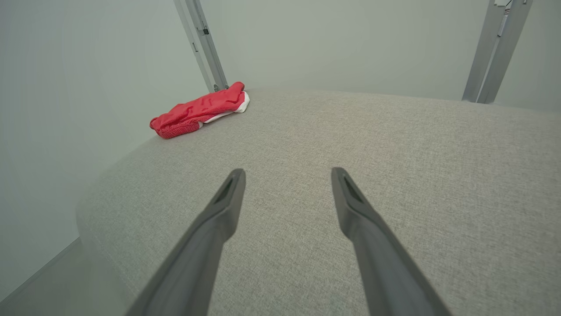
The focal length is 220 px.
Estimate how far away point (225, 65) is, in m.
1.038
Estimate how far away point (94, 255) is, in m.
0.301
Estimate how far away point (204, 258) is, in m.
0.066
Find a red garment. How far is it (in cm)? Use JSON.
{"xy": [182, 121], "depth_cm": 44.3}
